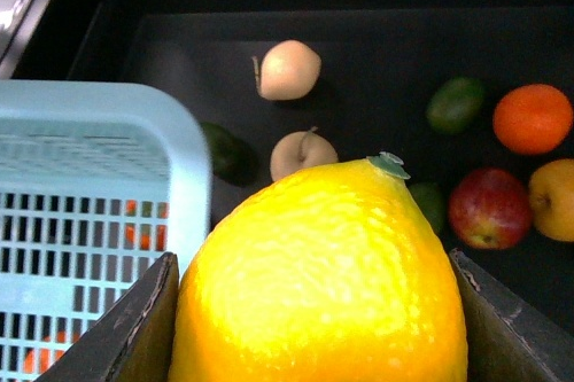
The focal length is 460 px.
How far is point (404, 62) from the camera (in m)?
0.62
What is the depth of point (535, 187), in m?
0.47
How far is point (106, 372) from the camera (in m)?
0.07
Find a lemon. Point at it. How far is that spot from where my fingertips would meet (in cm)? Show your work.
Where the fingertips would meet: at (306, 271), depth ~ 10.0 cm
Lemon: at (319, 302), depth ~ 7.4 cm
Forward = object depth - fingertip depth = 7.4 - 10.0 = -2.6 cm
Right of the fingertips ~ 0.0 cm
Down from the fingertips ~ -0.1 cm
Straight-line distance = sqrt(forward**2 + right**2 + down**2) = sqrt((-2.6)**2 + 0.0**2 + (-0.1)**2) = 2.6 cm
